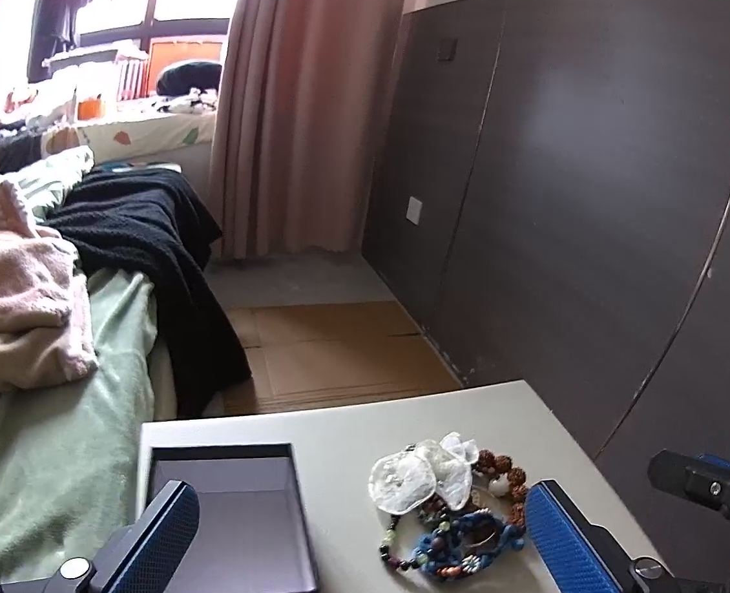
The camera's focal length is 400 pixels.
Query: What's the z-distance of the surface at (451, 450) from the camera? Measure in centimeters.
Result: 31.8 cm
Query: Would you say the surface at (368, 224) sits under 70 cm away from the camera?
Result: no
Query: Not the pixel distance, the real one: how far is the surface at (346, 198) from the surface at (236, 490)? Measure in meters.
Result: 1.490 m
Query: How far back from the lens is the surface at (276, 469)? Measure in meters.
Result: 0.268 m
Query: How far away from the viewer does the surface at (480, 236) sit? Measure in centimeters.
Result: 108.4 cm
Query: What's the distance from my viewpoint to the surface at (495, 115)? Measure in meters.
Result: 0.985 m
